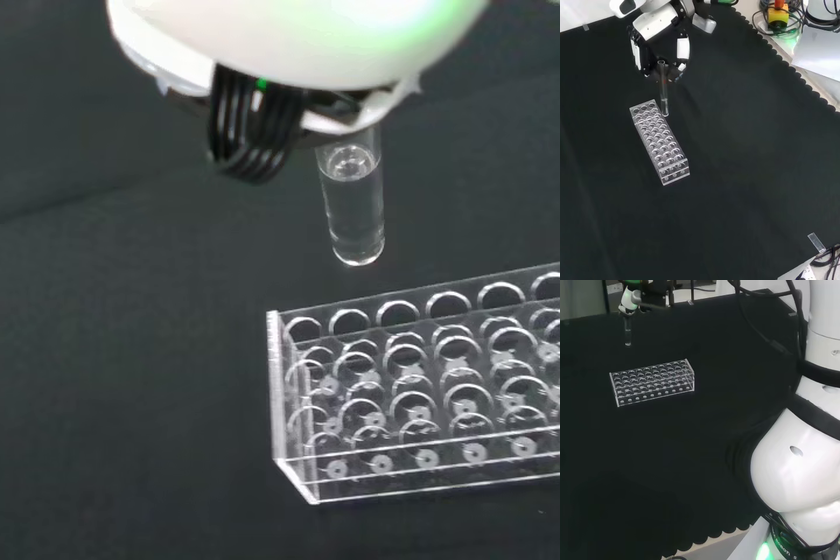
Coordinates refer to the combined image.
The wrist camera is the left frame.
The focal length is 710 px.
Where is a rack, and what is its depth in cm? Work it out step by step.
Pixel: (445, 388)
Endpoints: (428, 286), (452, 486)
Span in pixels = sqrt((452 - 428)^2 + (486 - 286)^2) = 201 px
Actual span: about 11.7 cm
Depth = focal length * actual span / span in pixels = 710 * 11.7 / 201 = 41.3 cm
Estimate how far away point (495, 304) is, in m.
0.410
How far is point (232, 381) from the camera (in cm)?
43.9
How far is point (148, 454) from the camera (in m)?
0.431
